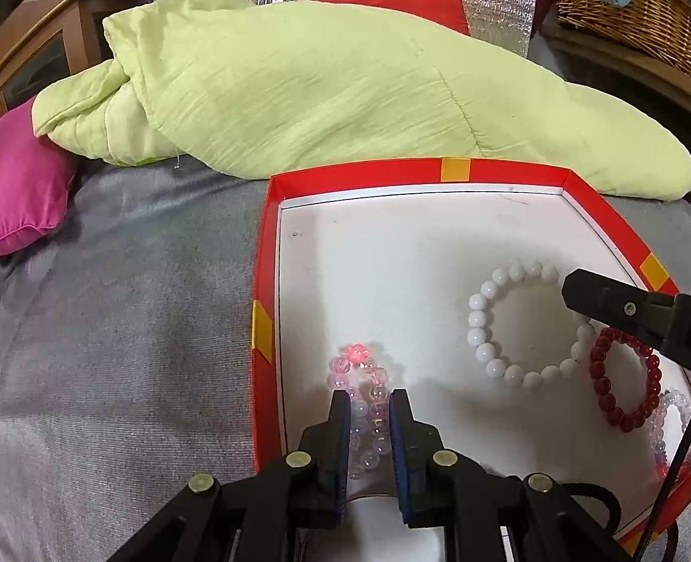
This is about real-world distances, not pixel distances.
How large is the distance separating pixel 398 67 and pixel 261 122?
120 mm

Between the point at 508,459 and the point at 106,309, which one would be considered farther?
the point at 106,309

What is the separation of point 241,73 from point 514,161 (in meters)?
0.23

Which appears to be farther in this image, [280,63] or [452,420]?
[280,63]

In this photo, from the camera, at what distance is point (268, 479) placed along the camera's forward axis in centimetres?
6.6

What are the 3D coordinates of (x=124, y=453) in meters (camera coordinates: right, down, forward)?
(-0.120, 0.085, 0.117)

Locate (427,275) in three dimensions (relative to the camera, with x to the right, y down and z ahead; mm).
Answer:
(47, -3, 177)

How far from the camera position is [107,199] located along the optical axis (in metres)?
0.28

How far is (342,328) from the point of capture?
0.16 metres

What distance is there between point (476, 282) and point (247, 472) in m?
0.16

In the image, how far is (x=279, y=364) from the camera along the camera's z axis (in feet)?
0.48

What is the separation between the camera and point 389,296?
0.17 meters

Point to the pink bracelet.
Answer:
(362, 408)

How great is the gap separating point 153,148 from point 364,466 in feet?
1.02

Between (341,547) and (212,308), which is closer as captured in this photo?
(341,547)

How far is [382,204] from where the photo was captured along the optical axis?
225 millimetres

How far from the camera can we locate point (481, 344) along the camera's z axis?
5.64 inches

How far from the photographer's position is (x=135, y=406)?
135 mm
